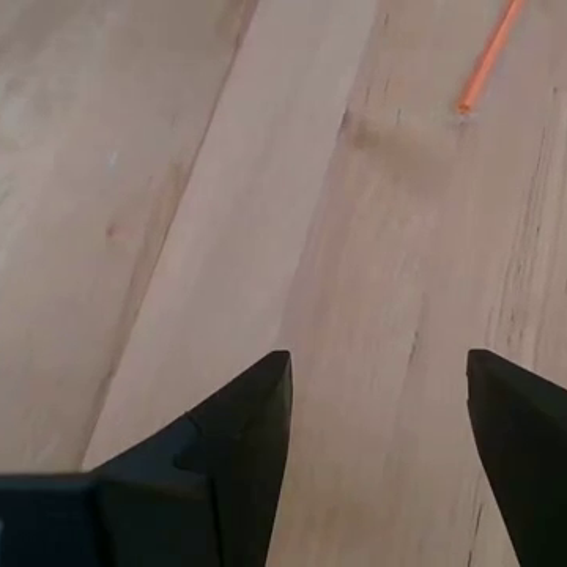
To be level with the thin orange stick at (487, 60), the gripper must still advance 14 centimetres.
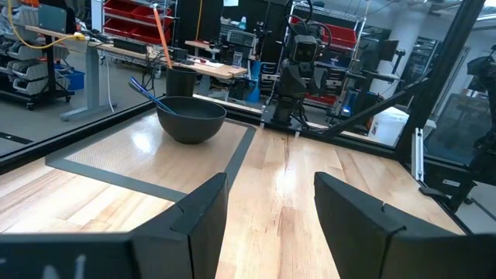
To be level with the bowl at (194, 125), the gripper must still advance 38 centimetres.
